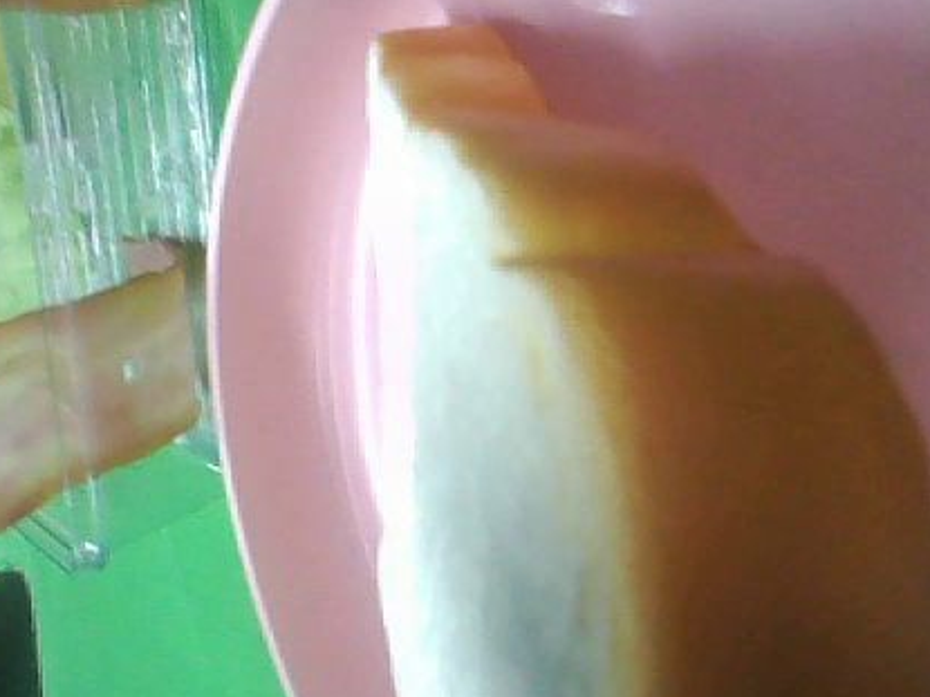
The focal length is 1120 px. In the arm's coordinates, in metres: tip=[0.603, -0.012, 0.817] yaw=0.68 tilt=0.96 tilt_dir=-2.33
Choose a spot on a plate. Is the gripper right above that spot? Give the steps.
Plate: at (330, 294)
Going straight down, the gripper lands at: (749, 432)
Offset right in the image ≈ -0.088 m
Offset up in the image ≈ -0.010 m (measured in the arm's xy plane; from this camera angle, the point appears above the landing spot)
Image right, in the arm's axes = (cos(yaw), sin(yaw)) = (cos(0.68), sin(0.68)) = (0.778, 0.629)
Image up, in the arm's axes = (-sin(yaw), cos(yaw)) = (-0.629, 0.778)
Move = offset right × image right + offset up × image up = -0.088 × (0.778, 0.629) + (-0.010) × (-0.629, 0.778) = (-0.062, -0.063) m
Target = tip + move = (0.603, -0.012) + (-0.062, -0.063) = (0.541, -0.075) m
Length of the move = √((-0.062)² + (-0.063)²) = 0.088 m
Lined up (within 0.02 m)? 0.088 ≥ 0.02, so no
